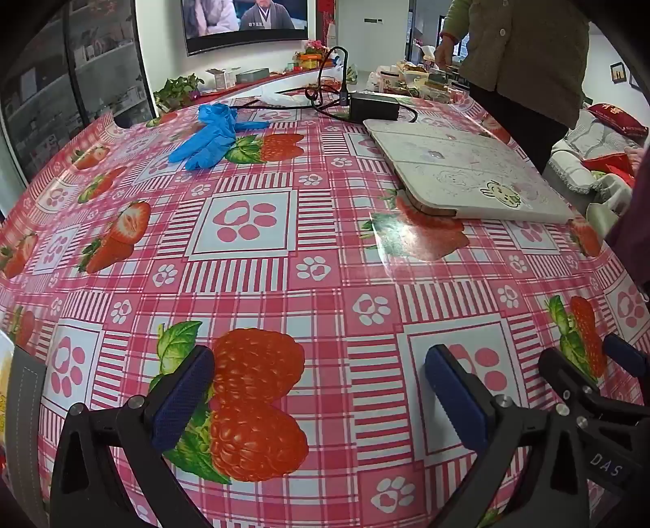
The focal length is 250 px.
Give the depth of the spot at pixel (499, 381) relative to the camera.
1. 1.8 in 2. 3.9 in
2.
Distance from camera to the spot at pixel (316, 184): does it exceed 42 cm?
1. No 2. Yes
1.
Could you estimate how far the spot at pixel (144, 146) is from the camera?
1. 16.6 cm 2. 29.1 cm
2.
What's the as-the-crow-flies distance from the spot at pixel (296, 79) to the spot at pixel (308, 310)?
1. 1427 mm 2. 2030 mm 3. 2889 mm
3.
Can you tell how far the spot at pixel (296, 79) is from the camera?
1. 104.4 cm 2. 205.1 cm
2.
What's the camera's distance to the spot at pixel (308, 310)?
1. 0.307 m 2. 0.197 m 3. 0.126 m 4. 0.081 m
3.
